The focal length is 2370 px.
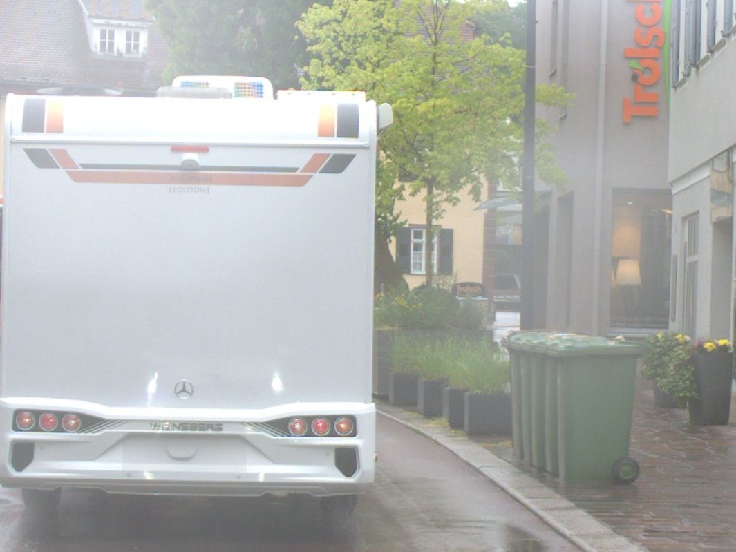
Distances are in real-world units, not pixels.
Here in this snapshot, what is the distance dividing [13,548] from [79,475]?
55 cm

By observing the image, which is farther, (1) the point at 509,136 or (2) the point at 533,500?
(1) the point at 509,136

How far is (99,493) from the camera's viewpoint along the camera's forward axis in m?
13.5

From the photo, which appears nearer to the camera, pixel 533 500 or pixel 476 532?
pixel 476 532

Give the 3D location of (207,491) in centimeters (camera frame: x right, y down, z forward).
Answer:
(-92, 122, 1350)

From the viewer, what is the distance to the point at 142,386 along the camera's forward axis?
13595mm

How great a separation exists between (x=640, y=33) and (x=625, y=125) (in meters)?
1.50

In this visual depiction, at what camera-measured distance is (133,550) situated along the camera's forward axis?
13.5m

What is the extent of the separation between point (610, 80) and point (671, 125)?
1214mm

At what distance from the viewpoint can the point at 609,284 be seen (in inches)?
1515

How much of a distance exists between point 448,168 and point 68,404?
16.7m

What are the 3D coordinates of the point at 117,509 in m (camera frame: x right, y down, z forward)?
(-1.43, 1.33, 13.50)

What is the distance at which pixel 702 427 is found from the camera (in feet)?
80.4

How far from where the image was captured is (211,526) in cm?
1350

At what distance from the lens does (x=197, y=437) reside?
13.5m

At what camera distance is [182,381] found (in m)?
13.6

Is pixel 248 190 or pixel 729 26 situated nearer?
pixel 248 190

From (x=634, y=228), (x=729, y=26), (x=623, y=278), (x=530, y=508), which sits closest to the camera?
(x=530, y=508)

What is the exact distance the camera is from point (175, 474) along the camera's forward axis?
13477 mm

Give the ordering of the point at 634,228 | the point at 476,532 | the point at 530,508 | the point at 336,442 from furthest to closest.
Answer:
the point at 634,228 > the point at 530,508 > the point at 476,532 > the point at 336,442

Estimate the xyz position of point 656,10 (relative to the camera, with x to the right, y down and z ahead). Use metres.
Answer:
(4.66, -4.26, 38.60)

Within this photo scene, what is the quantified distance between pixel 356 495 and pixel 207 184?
1.97 m

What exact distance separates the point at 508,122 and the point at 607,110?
26.0 feet
